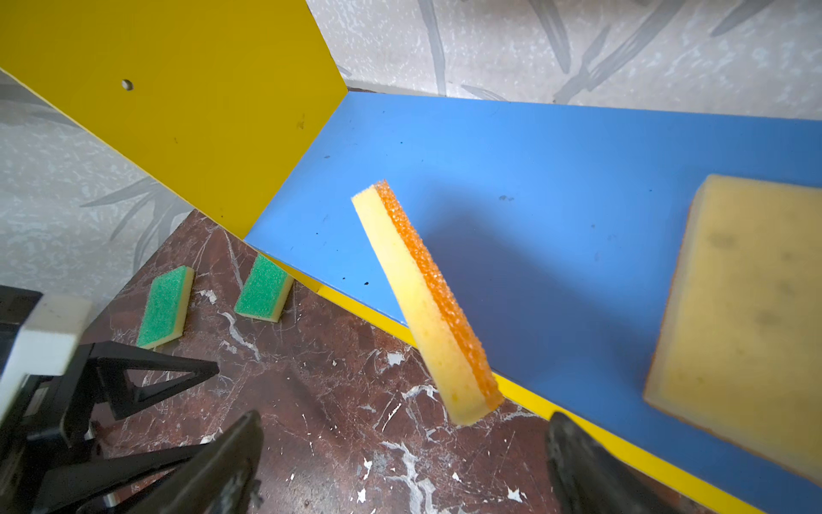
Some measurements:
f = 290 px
**Question:** Putting the green sponge located at (263,295) and the pale sponge located at (734,377) in a lunchbox without changing their sideways order in the image, on which side does the pale sponge located at (734,377) end up: left or right?
**Answer:** Right

**Question:** If the pale sponge located at (734,377) were slid straight up to the top edge of the photo, would it still be in the left half?
**Answer:** No

